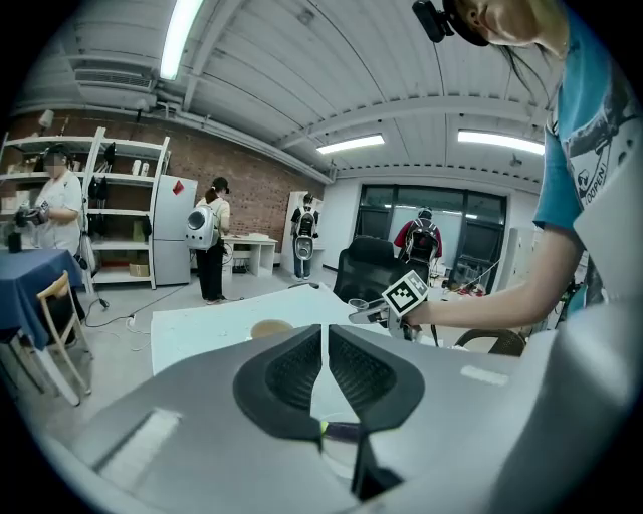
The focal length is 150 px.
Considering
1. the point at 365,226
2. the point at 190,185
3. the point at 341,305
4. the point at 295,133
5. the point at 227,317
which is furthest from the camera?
the point at 365,226

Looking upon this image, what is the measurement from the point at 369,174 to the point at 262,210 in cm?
266.6

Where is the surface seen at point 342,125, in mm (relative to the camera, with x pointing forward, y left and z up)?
(1834, -269, 1875)

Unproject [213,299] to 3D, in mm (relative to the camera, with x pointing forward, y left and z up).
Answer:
(1599, 1367, -577)

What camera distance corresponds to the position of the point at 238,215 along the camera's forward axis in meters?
2.696

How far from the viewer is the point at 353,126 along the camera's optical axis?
2.028 metres

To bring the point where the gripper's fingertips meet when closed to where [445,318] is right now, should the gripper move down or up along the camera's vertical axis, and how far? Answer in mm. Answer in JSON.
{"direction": "down", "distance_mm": 78}

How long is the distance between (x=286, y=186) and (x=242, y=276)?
2.265 meters

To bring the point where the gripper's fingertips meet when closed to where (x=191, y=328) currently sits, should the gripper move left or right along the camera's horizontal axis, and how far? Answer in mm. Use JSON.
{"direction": "left", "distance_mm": 385}

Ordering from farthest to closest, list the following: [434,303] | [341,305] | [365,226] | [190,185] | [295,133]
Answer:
1. [365,226]
2. [295,133]
3. [190,185]
4. [341,305]
5. [434,303]

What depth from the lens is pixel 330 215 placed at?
4.257 m

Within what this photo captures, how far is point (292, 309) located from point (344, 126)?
249.4cm

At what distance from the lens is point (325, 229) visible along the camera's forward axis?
14.246 feet

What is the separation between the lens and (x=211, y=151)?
6.481 feet

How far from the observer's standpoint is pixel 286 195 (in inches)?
135.08

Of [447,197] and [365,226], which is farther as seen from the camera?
[365,226]

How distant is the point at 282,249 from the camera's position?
357.1cm

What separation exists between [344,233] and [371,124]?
2592 mm

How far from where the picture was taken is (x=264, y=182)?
2.932 meters

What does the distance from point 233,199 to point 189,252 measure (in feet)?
4.327

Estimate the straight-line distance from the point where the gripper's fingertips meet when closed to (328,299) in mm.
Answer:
642

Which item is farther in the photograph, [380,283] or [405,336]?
[380,283]

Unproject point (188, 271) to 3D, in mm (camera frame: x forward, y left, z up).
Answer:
(1741, 1937, -263)

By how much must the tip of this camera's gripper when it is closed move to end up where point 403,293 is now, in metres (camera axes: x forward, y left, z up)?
(0.177, -0.156, -0.030)

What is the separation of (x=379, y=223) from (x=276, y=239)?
8.544ft

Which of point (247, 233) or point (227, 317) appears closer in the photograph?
point (227, 317)

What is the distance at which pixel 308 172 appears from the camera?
133.99 inches
